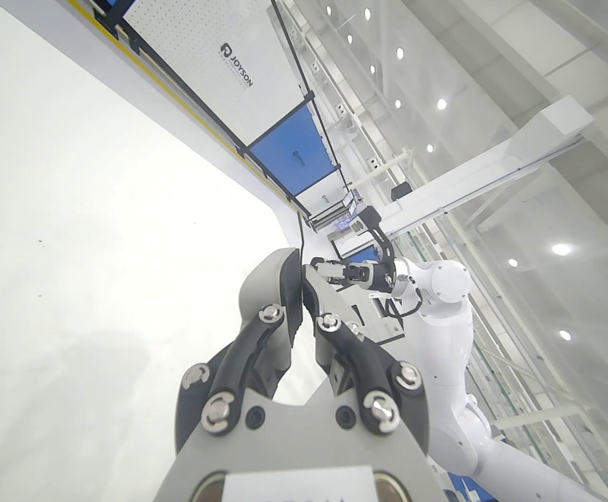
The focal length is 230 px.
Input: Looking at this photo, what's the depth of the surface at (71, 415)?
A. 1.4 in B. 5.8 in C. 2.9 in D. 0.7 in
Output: B
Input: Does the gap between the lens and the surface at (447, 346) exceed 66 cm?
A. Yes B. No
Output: B
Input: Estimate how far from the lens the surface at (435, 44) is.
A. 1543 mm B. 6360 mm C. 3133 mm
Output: C
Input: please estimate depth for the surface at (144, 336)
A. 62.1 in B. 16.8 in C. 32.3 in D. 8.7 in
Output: D
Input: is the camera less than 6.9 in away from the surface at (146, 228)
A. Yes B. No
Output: B
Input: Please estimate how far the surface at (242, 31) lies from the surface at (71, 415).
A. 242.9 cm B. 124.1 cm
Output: A
